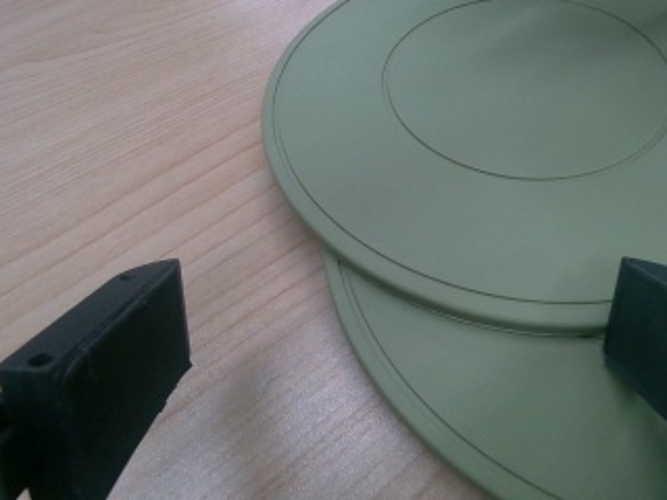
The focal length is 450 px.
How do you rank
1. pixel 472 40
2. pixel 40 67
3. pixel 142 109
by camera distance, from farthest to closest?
pixel 40 67, pixel 142 109, pixel 472 40

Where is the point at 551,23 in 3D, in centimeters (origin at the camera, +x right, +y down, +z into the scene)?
(7.1, -7.4, 14.5)

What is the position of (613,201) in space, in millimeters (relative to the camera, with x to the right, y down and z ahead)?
(65, -11, 102)

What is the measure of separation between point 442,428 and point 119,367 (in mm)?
65

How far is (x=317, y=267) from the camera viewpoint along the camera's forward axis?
0.13 metres

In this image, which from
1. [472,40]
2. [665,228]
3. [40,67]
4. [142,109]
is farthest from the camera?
[40,67]

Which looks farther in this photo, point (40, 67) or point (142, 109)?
point (40, 67)

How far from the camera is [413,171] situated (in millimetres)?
115

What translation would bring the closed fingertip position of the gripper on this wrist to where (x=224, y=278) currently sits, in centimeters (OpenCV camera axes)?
(-4.5, 0.1, 2.0)

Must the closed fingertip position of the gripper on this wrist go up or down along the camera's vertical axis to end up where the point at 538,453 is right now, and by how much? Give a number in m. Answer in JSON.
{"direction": "down", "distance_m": 0.034}

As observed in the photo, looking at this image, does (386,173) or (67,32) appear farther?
(67,32)

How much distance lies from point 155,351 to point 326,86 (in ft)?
0.32

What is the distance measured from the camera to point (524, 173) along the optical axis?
0.380 feet

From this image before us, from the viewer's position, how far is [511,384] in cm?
9.8

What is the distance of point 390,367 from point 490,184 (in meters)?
0.05

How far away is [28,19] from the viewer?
218 mm

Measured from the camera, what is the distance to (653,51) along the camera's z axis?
0.13 meters

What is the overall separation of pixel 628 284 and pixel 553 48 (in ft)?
0.30

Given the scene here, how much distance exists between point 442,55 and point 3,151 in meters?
0.16

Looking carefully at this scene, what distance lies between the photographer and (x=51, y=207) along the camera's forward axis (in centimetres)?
15.5

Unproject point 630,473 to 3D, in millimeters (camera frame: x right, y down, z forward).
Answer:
(54, 41, 80)

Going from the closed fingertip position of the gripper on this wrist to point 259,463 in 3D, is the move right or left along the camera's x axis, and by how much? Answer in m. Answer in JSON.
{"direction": "left", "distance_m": 0.030}

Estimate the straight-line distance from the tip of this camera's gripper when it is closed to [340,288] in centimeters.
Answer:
1.2

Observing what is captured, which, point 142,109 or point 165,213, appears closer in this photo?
point 165,213

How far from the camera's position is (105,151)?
0.17 m

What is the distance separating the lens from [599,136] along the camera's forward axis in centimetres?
11.3
